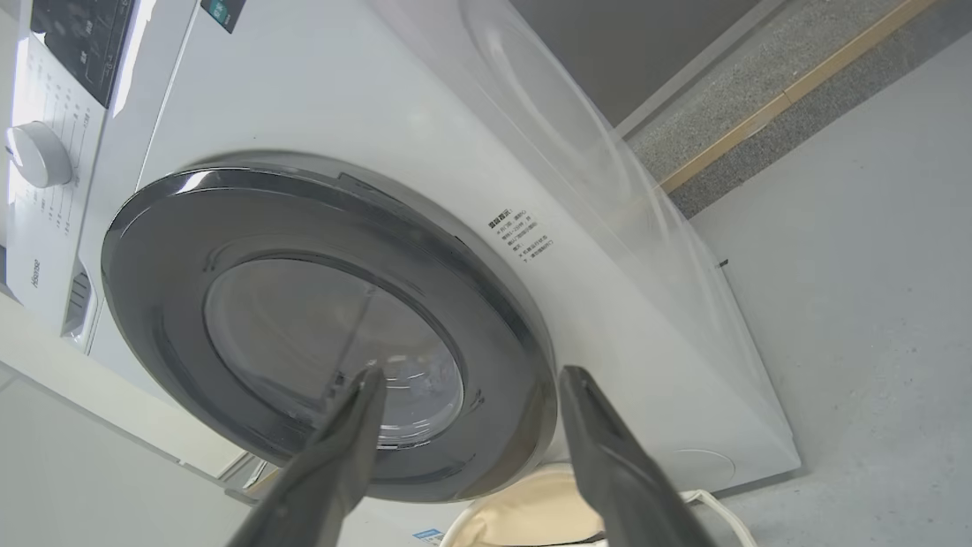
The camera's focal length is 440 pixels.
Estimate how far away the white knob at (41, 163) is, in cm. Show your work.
Actual size ≈ 5.4 cm
Endpoints: (30, 122), (48, 186)
Size in pixels = √((48 − 30)² + (186 − 122)²) = 66 px
Distance from the camera = focal length × actual size ÷ size in pixels = 440 × 5.4 ÷ 66 = 36.0 cm
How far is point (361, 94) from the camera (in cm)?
29.9
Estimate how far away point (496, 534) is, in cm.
60.9
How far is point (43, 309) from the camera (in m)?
0.492
